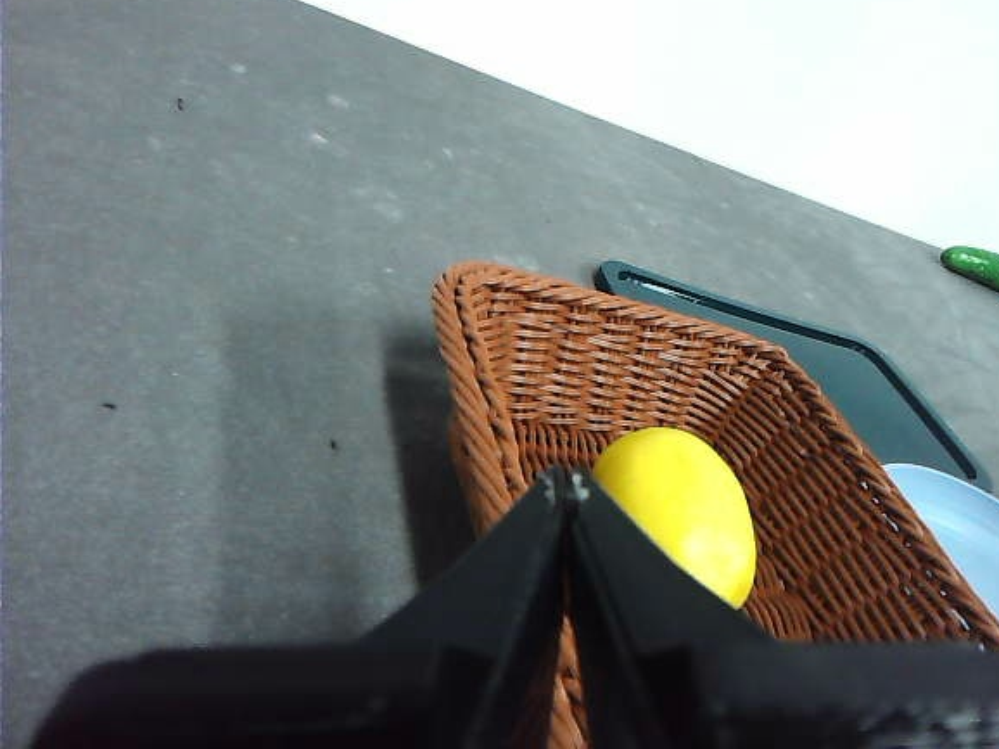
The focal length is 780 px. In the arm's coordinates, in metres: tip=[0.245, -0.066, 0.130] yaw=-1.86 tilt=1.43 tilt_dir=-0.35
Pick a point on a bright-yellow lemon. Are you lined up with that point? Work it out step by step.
Bright-yellow lemon: at (683, 509)
Going straight down, the gripper lands: below the picture
Error right in the picture ≈ 0.069 m
Error up in the picture ≈ 0.089 m
Picture right, in the arm's axes = (cos(yaw), sin(yaw)) = (cos(-1.86), sin(-1.86)) = (-0.285, -0.958)
Picture up, in the arm's axes = (-sin(yaw), cos(yaw)) = (0.958, -0.285)
Move = error right · picture right + error up · picture up = 0.069 · (-0.285, -0.958) + 0.089 · (0.958, -0.285) = (0.066, -0.091) m
New position = tip + move = (0.245, -0.066) + (0.066, -0.091) = (0.311, -0.157) m
Length of the move = √(0.066² + (-0.091)²) = 0.112 m
Lined up (within 0.02 m)? 0.112 ≥ 0.02, so no
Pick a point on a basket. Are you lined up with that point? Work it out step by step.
Basket: at (571, 353)
Going straight down, the gripper lands: below the picture
Error right in the picture ≈ 0.039 m
Error up in the picture ≈ 0.191 m
Picture right, in the arm's axes = (cos(yaw), sin(yaw)) = (cos(-1.86), sin(-1.86)) = (-0.285, -0.958)
Picture up, in the arm's axes = (-sin(yaw), cos(yaw)) = (0.958, -0.285)
Move = error right · picture right + error up · picture up = 0.039 · (-0.285, -0.958) + 0.191 · (0.958, -0.285) = (0.172, -0.092) m
New position = tip + move = (0.245, -0.066) + (0.172, -0.092) = (0.417, -0.158) m
Length of the move = √(0.172² + (-0.092)²) = 0.195 m
Lined up (within 0.02 m)? 0.195 ≥ 0.02, so no
